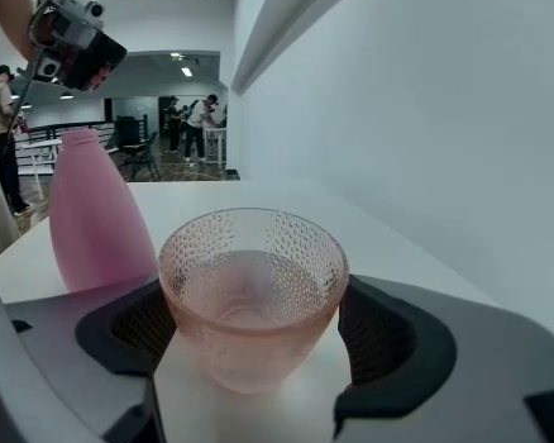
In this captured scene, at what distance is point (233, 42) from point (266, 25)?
234.9 cm

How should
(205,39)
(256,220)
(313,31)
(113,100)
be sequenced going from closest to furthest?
1. (256,220)
2. (313,31)
3. (205,39)
4. (113,100)

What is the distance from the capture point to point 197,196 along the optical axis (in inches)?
15.03

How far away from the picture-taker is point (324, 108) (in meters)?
0.54

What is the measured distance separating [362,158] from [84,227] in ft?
1.61

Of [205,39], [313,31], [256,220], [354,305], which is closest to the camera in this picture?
[354,305]

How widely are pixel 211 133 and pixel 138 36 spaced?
2.39 meters

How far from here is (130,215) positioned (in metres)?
0.12

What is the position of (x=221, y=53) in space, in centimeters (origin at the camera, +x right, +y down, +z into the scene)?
(-83.7, -261.9, 221.6)

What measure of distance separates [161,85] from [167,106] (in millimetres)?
558

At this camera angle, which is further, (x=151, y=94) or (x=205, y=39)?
(x=151, y=94)

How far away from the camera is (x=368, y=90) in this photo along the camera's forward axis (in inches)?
14.07

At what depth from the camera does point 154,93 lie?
321.3 centimetres

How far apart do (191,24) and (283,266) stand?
3788 millimetres

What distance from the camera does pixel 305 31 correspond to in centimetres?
54.7

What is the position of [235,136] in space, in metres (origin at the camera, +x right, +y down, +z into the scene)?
(-0.668, -1.390, 2.869)

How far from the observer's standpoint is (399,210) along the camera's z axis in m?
0.34

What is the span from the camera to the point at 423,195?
0.29 meters

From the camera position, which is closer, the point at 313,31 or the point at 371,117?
the point at 371,117

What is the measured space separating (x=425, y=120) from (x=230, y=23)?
3.58 metres

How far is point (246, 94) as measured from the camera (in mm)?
2018

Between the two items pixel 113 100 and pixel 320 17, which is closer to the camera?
pixel 320 17

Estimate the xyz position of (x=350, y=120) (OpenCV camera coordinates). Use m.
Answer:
(0.198, -0.252, 0.438)
